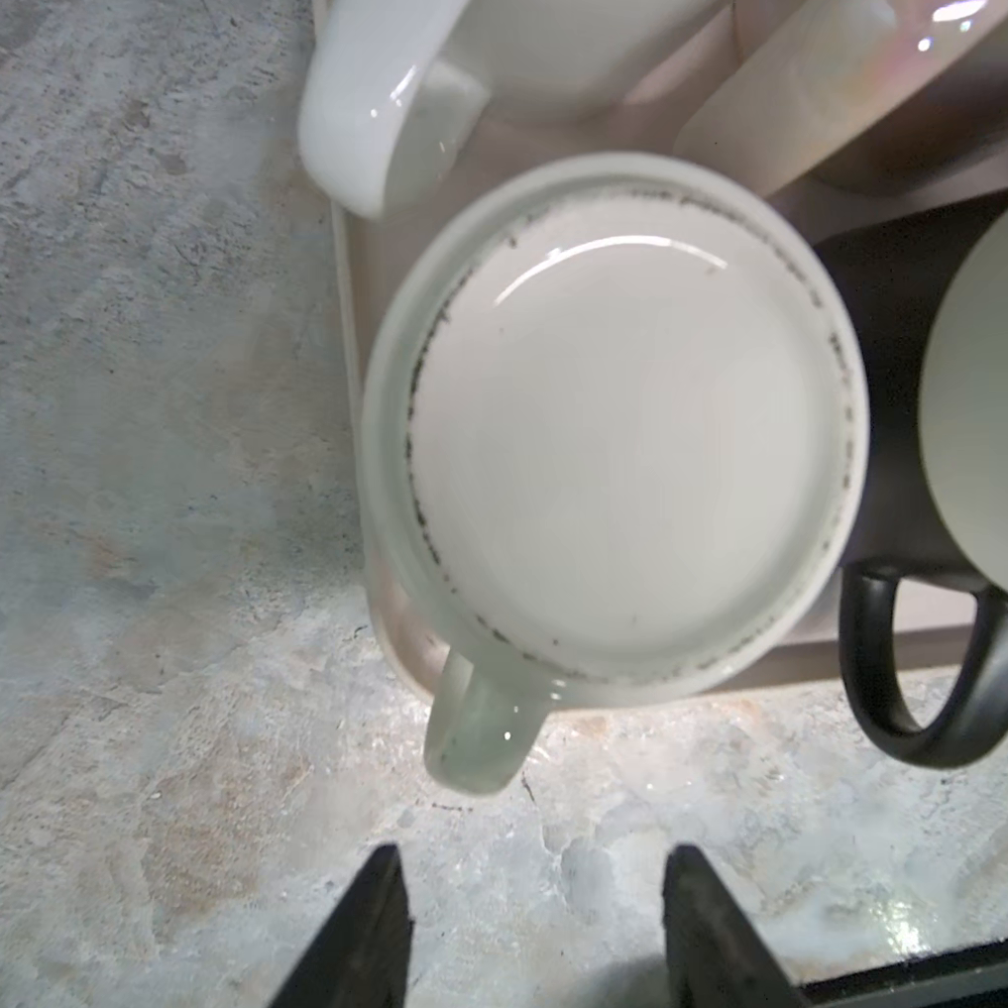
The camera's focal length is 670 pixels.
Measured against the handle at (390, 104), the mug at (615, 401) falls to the right in the image.
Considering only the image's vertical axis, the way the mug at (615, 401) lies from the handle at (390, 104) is down.
